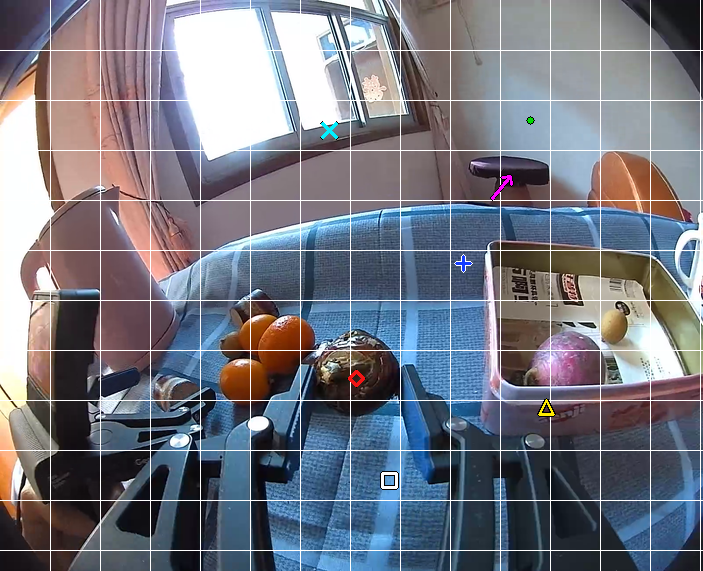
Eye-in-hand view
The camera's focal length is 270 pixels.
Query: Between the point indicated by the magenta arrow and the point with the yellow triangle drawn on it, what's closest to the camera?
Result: point with the yellow triangle drawn on it
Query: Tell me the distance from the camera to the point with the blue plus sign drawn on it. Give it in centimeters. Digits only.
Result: 24.0
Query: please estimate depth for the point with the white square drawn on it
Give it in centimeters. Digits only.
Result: 12.3
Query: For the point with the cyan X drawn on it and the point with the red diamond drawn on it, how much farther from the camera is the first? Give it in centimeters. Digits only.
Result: 117.1
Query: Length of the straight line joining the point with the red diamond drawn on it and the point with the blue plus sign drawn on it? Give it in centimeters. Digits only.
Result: 18.1
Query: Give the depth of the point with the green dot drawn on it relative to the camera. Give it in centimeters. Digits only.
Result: 143.9
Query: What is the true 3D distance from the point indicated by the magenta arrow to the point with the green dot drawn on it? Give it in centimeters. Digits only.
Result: 73.3
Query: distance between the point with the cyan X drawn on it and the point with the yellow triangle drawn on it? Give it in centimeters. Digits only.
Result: 156.8
